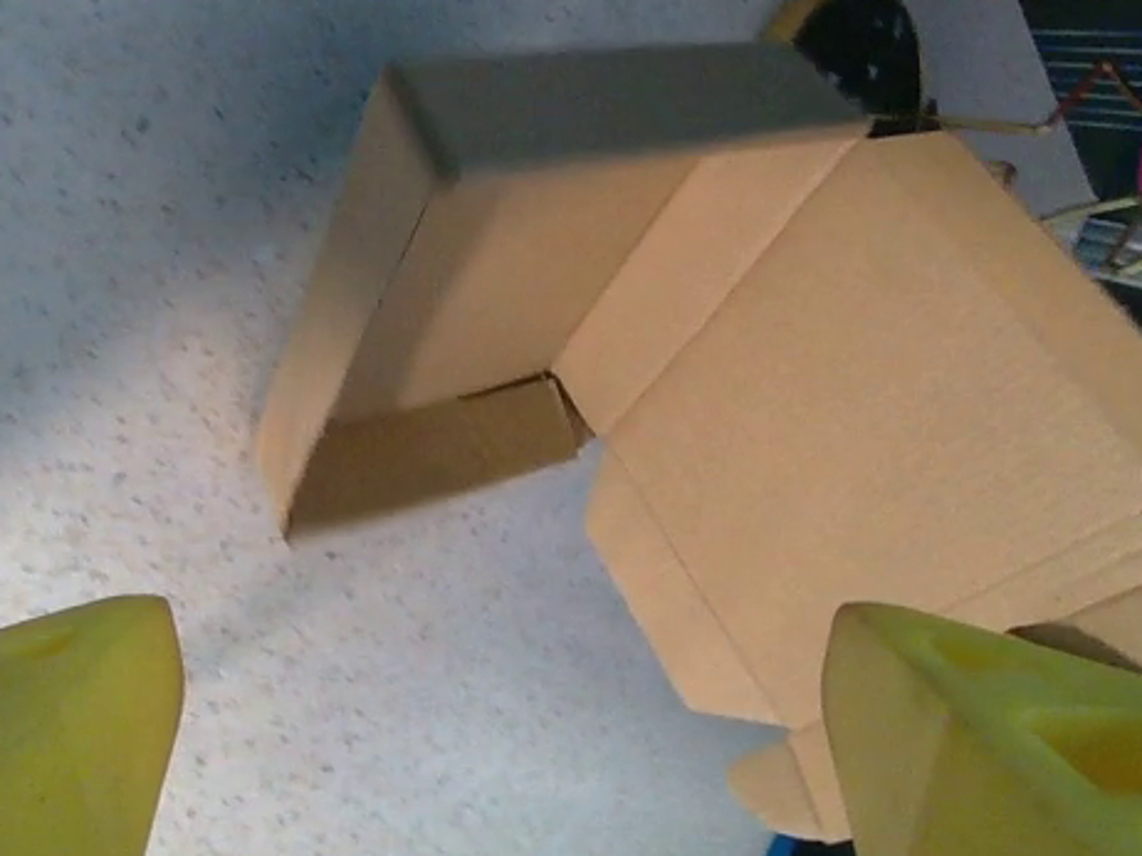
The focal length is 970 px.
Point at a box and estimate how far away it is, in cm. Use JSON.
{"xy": [858, 387], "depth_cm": 29.7}
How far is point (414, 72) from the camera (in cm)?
22.8
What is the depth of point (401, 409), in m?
0.401
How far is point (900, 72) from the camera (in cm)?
54.7
